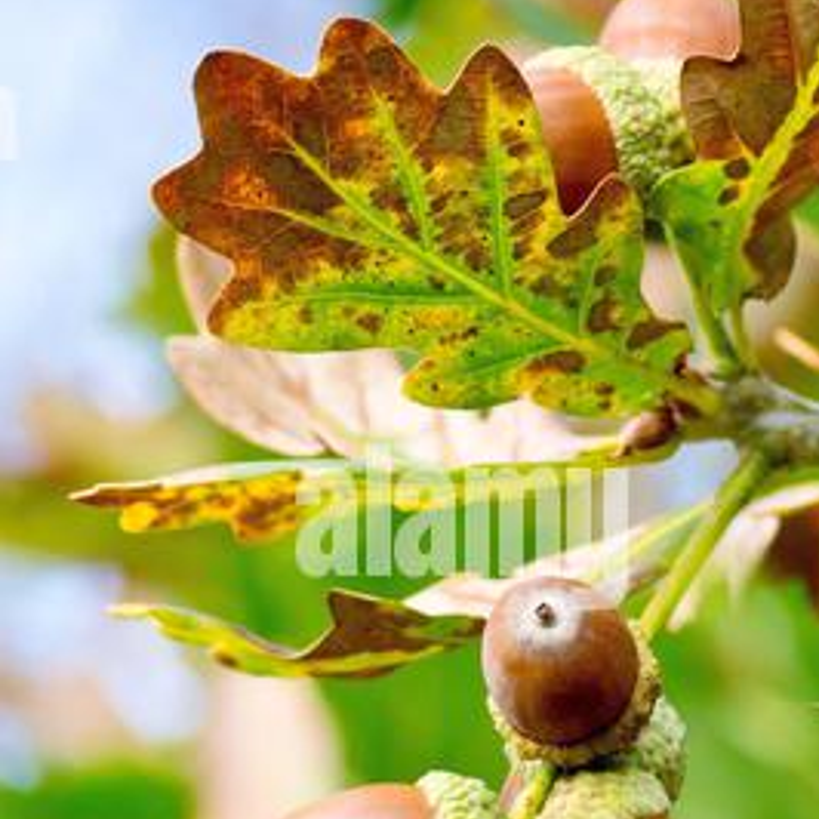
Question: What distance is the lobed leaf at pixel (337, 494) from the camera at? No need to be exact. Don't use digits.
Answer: forty centimetres

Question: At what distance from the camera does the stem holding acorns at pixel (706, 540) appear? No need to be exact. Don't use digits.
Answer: thirty-eight centimetres

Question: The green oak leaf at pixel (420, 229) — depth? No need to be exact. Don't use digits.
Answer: thirty-six centimetres

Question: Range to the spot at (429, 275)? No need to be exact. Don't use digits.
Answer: thirty-seven centimetres

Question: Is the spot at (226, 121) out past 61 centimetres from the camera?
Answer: no

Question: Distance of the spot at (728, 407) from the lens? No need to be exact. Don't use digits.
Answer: thirty-eight centimetres

